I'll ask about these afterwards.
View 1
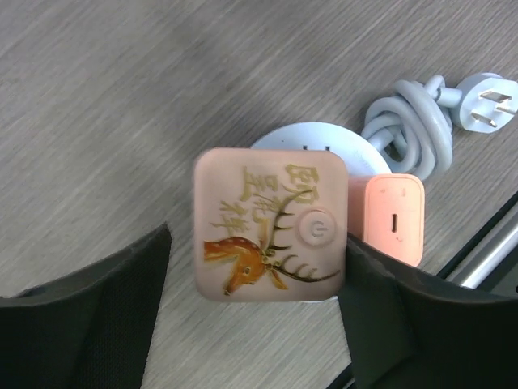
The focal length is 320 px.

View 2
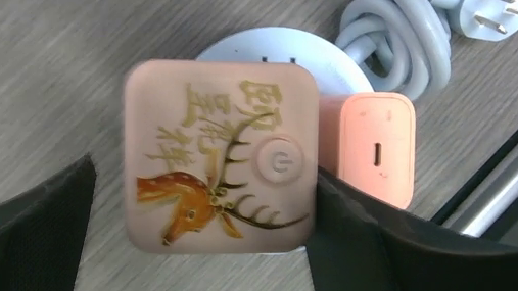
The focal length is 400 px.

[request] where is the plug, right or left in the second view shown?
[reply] right
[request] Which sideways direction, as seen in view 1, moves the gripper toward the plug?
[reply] right
